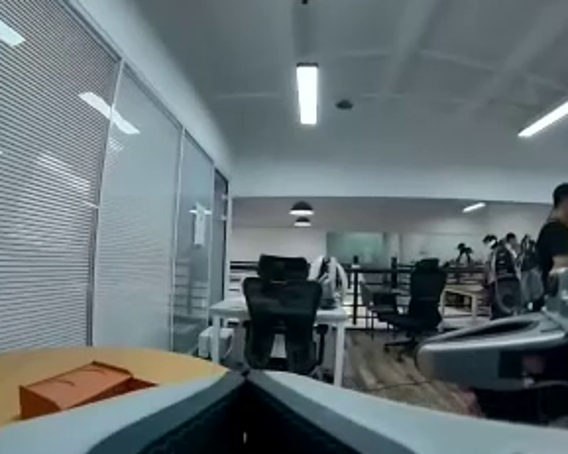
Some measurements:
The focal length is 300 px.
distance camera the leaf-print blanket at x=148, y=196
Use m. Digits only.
Not found

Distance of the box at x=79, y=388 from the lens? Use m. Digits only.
0.54

